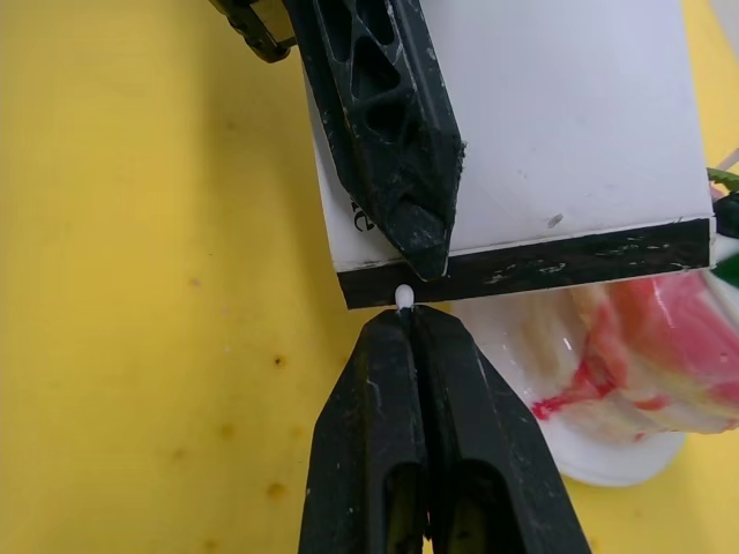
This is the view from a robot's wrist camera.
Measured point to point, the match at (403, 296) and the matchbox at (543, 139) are 0.05 m apart.
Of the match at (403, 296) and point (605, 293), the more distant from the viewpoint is point (605, 293).
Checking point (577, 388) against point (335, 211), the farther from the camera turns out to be point (577, 388).
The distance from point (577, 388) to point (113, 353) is 0.15 m.
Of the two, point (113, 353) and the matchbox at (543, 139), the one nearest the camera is the matchbox at (543, 139).
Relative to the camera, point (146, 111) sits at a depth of 0.16 m.
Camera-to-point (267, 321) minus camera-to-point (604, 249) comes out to 0.05 m.
